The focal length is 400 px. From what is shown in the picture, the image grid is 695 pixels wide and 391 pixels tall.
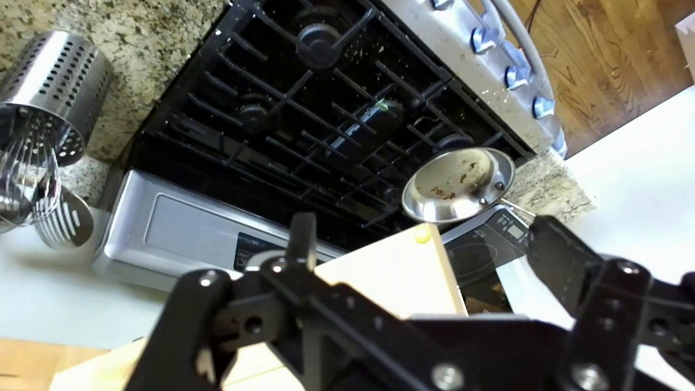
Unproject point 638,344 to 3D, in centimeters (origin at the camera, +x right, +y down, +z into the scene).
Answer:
(5.8, 3.0, 8.0)

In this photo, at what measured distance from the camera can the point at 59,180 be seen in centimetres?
55.8

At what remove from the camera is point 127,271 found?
2.087 ft

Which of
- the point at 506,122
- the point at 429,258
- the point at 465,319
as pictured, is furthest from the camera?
the point at 506,122

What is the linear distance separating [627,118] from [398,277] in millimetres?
2771

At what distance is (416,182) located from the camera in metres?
0.963

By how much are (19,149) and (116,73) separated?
0.203m

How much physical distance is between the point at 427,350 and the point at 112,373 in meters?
0.313

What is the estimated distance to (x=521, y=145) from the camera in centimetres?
95.4

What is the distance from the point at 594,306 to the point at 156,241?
2.248ft

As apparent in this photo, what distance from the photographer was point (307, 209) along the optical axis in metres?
1.013

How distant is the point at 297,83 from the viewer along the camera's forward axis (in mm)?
715

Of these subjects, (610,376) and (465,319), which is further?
(465,319)

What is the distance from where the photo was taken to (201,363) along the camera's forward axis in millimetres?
80

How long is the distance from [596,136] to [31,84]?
277.3 cm

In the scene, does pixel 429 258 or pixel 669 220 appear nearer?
pixel 429 258

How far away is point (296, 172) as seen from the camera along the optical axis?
0.901 m

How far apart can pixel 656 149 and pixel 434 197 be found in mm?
2057

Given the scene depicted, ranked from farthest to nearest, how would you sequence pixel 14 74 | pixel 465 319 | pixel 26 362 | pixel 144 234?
pixel 144 234 > pixel 14 74 > pixel 26 362 > pixel 465 319

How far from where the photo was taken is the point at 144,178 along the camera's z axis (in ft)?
2.295

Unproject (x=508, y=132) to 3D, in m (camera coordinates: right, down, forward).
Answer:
(0.360, -0.145, 0.906)

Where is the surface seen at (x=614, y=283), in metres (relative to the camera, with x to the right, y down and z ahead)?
(0.072, 0.023, 0.108)

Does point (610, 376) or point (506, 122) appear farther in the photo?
point (506, 122)
